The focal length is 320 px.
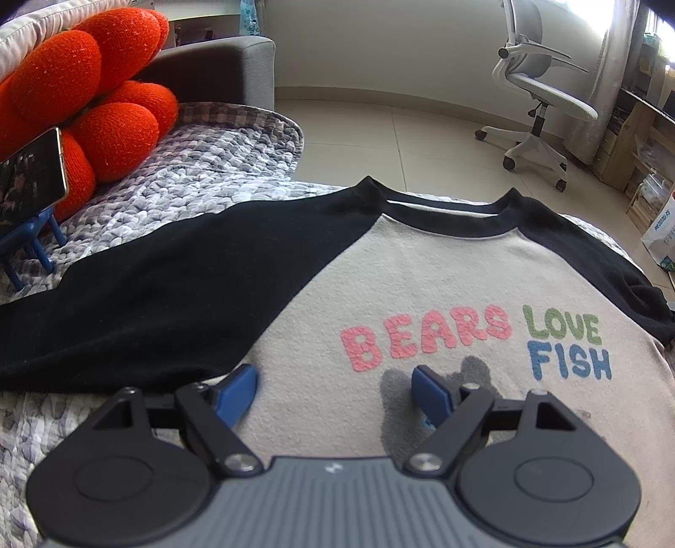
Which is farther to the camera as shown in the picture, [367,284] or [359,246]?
[359,246]

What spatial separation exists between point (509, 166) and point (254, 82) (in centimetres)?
127.5

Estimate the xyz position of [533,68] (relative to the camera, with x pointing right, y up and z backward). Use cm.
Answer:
(101.5, 116.0, -102.6)

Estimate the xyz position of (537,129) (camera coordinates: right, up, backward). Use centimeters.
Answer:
(105.7, 86.5, -120.2)

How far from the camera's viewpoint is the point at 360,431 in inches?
5.52

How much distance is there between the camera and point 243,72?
1.305 ft

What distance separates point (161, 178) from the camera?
304mm

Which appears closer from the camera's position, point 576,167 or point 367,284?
point 367,284

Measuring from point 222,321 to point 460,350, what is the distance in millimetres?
136

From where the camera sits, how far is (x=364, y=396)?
0.498 feet

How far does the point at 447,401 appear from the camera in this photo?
10.3 centimetres

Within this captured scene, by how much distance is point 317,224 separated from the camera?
0.23 metres

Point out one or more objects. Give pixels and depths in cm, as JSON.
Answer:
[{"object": "floor", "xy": [380, 126], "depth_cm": 143.2}, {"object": "orange cushion", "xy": [115, 141], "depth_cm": 26.9}, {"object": "grey patterned quilt", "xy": [203, 168], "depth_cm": 34.0}]

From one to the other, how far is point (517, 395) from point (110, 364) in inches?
9.10

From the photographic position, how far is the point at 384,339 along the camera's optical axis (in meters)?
0.17

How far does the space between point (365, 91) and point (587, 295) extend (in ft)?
6.27

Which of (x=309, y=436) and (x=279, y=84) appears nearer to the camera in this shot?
(x=309, y=436)

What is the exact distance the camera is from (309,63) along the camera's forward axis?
1.51 m
